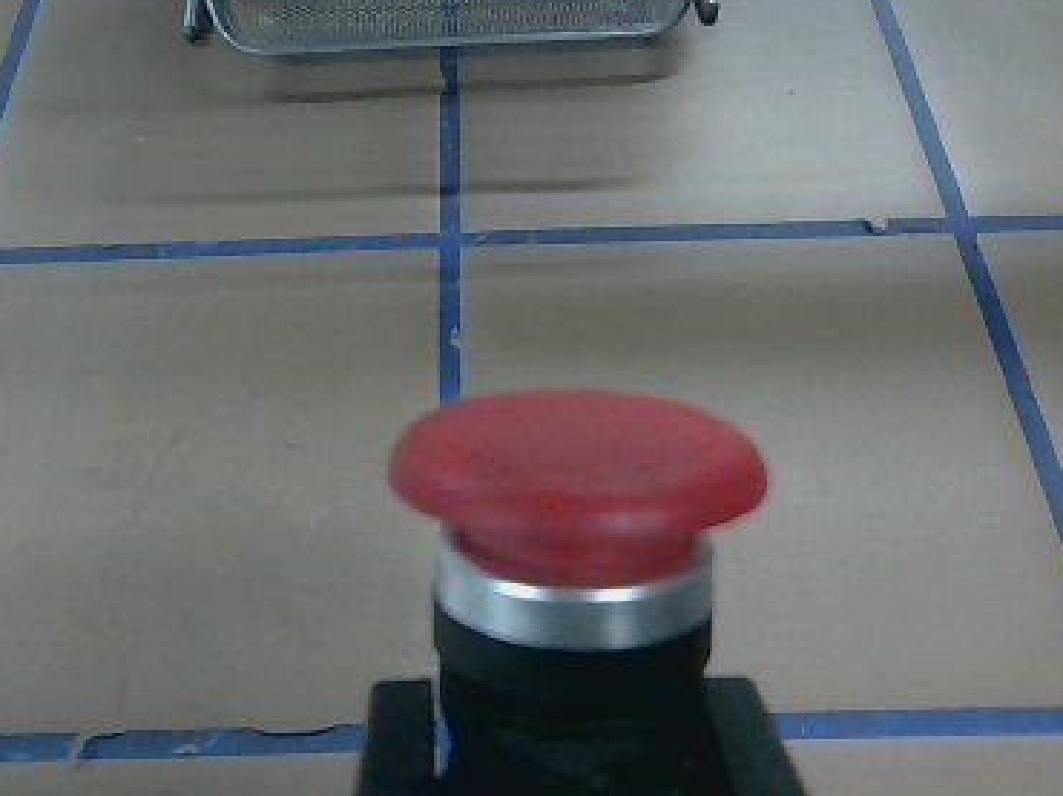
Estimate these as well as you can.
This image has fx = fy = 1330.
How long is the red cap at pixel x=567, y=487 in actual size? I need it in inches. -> It's about 1.4 in long.
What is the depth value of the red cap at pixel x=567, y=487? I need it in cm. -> Estimated at 12.4 cm.
